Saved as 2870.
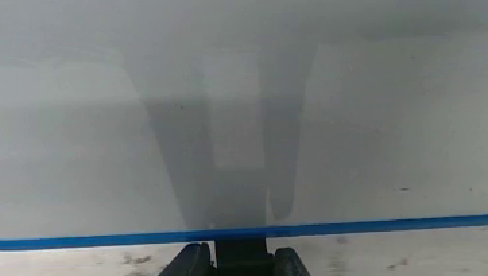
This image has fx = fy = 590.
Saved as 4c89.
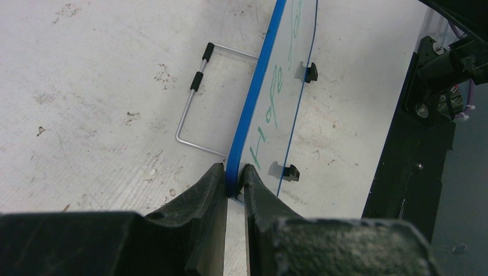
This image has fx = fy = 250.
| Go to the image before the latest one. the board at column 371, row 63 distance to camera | 0.095 meters. |
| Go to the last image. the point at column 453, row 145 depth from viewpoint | 0.459 meters. |
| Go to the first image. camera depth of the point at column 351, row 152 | 0.124 meters. |
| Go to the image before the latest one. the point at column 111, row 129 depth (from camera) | 0.111 meters. |
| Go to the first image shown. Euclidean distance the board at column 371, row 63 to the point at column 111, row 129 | 0.049 meters. |
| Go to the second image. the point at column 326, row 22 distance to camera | 0.437 meters. |
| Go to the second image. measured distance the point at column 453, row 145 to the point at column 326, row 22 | 0.330 meters. |
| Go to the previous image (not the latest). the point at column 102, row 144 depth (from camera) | 0.116 meters. |
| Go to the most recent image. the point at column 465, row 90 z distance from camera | 0.509 meters. |
